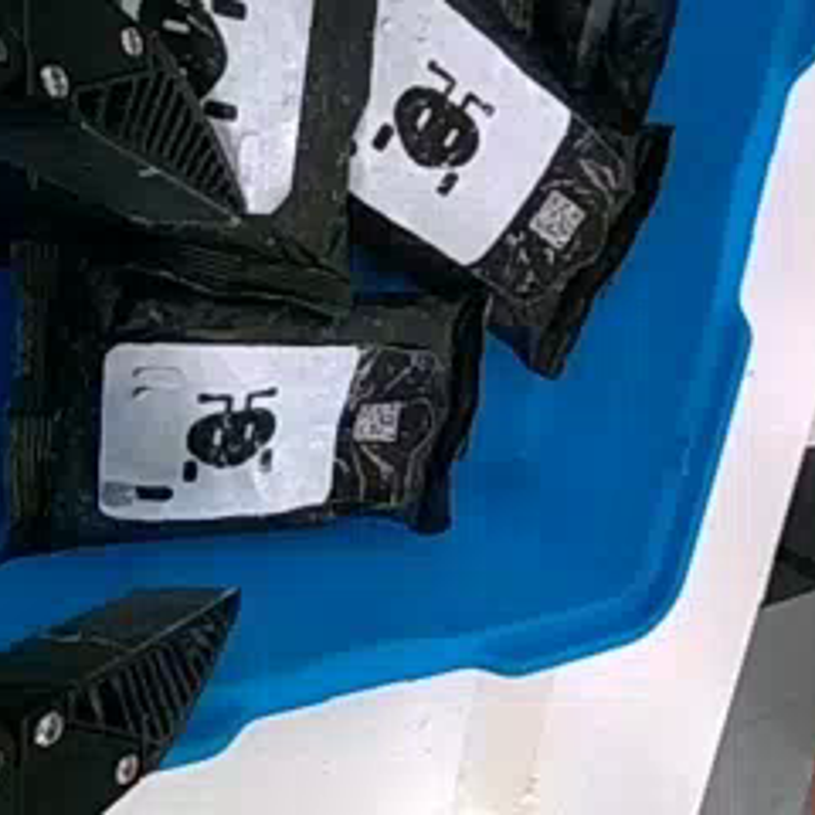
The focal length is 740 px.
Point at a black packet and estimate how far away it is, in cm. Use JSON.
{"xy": [215, 415], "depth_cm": 19.5}
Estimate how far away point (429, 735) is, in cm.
32.8
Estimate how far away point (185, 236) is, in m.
0.18
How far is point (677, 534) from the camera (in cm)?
26.2
